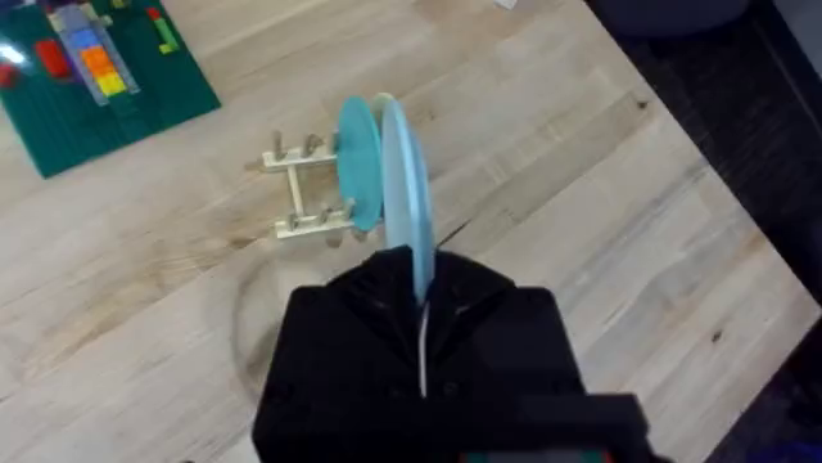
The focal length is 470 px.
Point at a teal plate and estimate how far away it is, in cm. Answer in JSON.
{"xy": [357, 163], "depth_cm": 40.3}
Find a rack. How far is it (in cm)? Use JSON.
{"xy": [298, 189], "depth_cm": 44.4}
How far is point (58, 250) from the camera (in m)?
0.391
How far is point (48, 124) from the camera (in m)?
0.409
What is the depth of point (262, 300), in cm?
42.2
